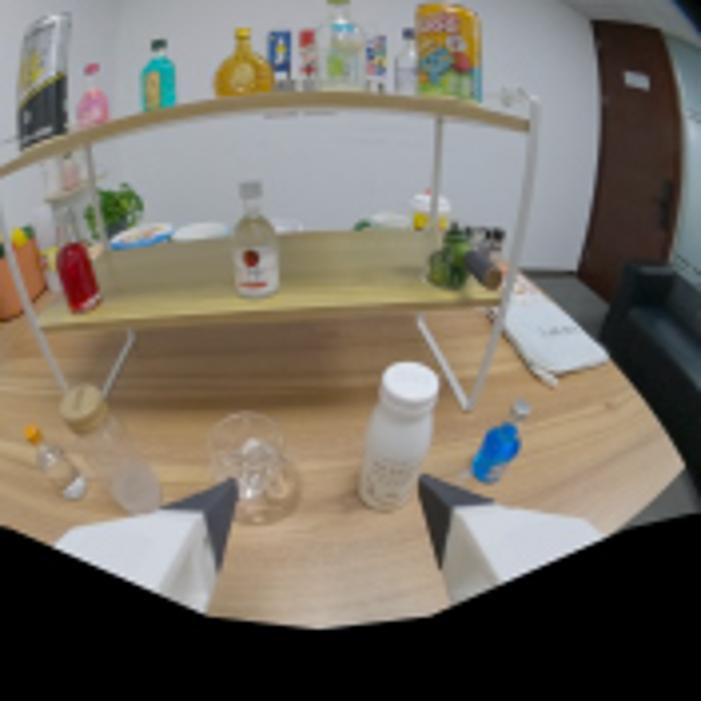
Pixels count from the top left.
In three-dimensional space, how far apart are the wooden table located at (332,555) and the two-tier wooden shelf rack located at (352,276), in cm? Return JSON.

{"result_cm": 26.3}

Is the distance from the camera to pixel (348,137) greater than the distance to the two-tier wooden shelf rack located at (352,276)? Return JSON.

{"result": true}

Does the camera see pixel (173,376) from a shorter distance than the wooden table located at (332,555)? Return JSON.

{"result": false}

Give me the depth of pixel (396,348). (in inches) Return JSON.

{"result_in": 20.2}

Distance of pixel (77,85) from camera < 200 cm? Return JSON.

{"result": true}

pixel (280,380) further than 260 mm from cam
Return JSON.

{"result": true}

